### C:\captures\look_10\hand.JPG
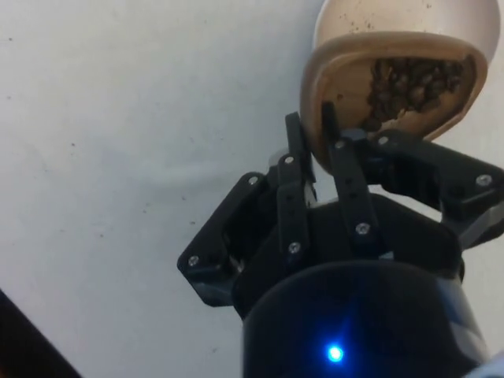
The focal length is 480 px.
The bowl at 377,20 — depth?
Maybe 35.4 cm.
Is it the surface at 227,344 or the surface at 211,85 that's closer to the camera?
The surface at 211,85 is nearer.
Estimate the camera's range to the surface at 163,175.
It's 47.2 cm away.
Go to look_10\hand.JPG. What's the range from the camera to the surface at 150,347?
About 64.7 cm.
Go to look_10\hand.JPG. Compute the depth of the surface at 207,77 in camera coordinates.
About 40.5 cm.
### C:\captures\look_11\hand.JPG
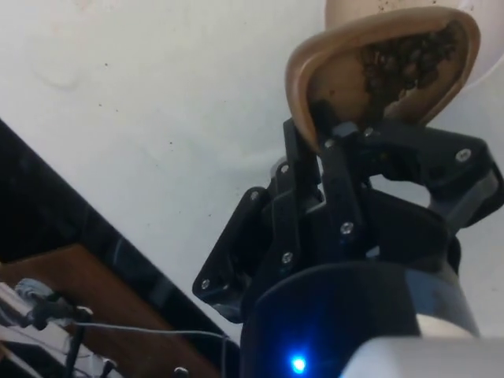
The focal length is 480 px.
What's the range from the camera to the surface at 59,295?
Roughly 104.4 cm.
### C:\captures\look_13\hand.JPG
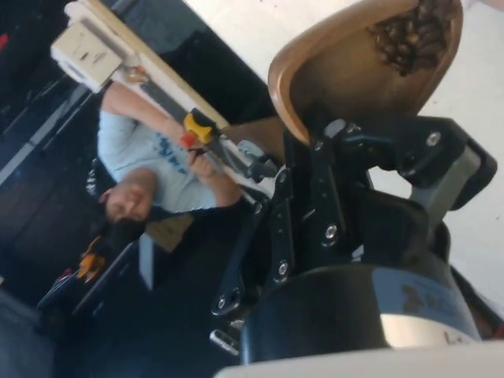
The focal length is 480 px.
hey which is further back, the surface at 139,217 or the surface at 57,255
It would be the surface at 57,255.
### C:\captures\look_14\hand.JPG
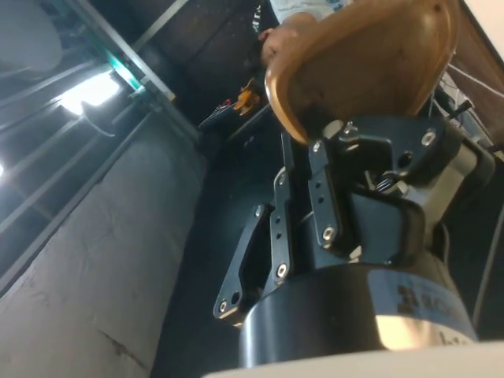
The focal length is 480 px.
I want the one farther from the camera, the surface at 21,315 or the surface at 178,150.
My answer is the surface at 178,150.
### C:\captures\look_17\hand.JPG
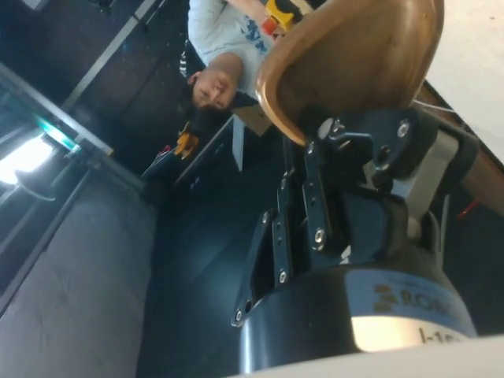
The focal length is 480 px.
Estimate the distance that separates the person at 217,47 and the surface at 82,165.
The distance is about 289.0 cm.
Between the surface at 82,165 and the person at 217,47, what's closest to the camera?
The person at 217,47 sits closer.
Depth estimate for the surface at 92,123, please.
Close to 457.2 cm.
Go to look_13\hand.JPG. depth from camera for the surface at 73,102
About 436.1 cm.
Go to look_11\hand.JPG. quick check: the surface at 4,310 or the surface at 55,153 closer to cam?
Pretty sure it's the surface at 55,153.
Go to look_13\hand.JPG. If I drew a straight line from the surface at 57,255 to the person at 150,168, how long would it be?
Close to 294.6 cm.
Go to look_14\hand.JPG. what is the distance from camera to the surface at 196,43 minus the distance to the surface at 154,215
105.5 cm farther.
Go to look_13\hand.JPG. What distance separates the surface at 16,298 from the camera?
432.3 cm.
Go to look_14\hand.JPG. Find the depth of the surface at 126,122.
The depth is 401.0 cm.
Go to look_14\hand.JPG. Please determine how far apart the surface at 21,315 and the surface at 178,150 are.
Just about 248.4 cm.
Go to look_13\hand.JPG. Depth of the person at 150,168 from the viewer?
It's about 191.6 cm away.
